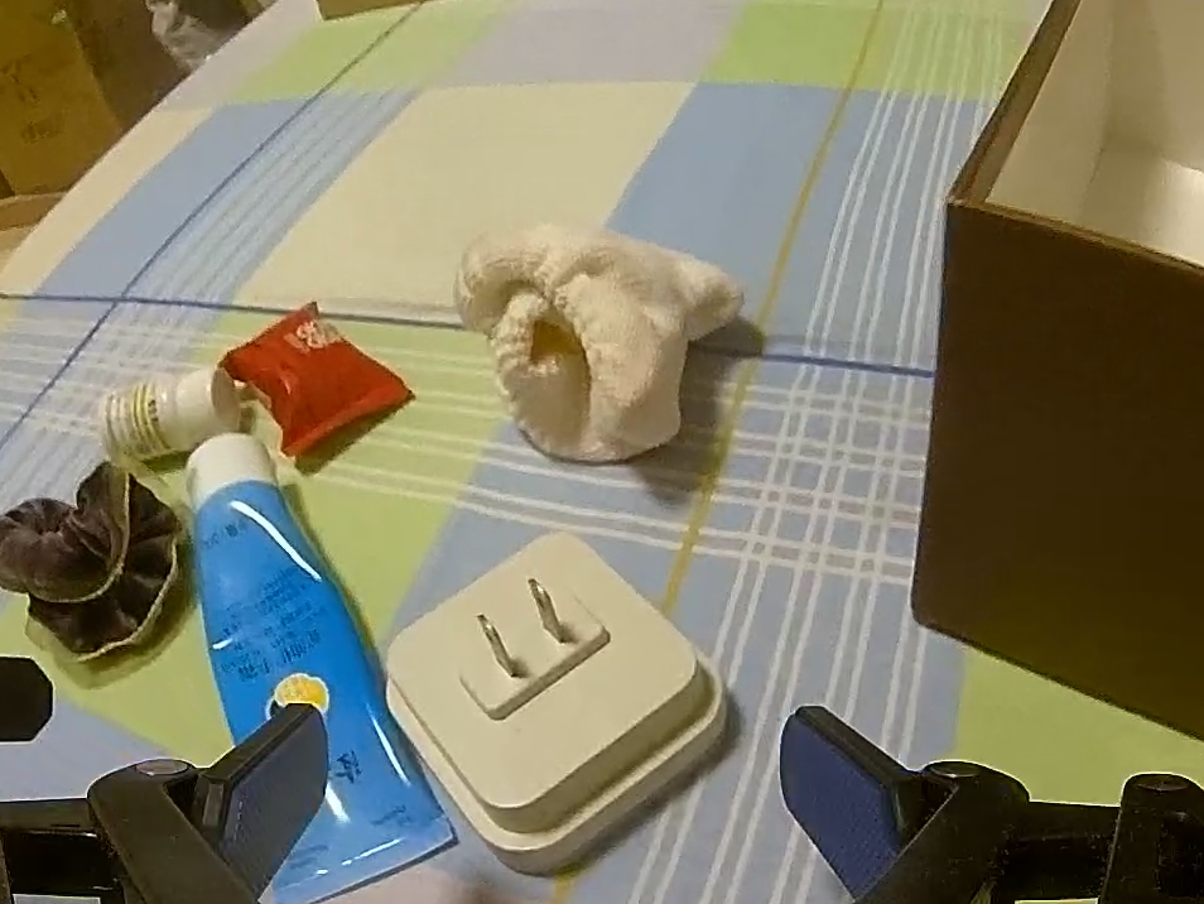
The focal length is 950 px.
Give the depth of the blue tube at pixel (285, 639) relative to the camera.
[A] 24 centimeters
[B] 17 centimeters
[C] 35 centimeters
A
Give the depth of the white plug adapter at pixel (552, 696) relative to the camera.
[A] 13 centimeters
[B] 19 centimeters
B
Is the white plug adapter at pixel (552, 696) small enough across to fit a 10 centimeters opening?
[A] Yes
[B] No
A
